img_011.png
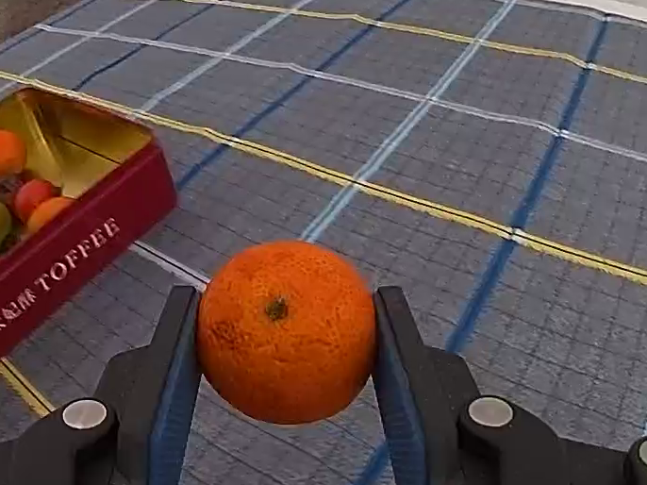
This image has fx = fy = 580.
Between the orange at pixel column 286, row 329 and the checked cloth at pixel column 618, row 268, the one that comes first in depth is the orange.
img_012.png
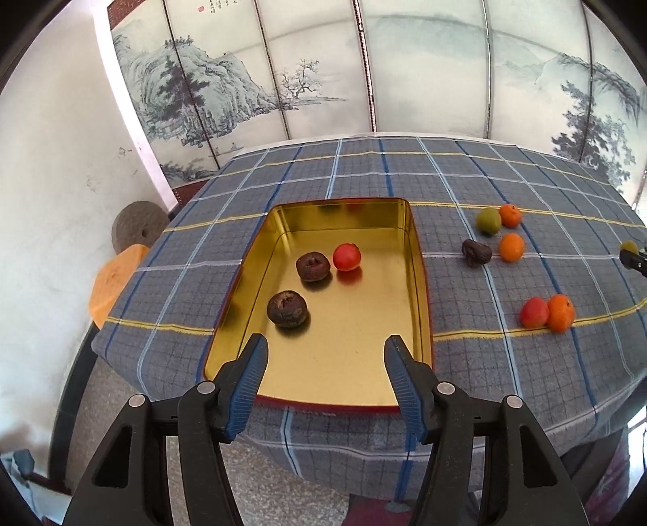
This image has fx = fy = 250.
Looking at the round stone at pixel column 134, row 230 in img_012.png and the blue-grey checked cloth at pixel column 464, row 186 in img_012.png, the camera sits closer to the blue-grey checked cloth.
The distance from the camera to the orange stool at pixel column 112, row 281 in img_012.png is 64.7 cm.
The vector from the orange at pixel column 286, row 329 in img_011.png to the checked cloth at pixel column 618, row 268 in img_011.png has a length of 24.6 cm.
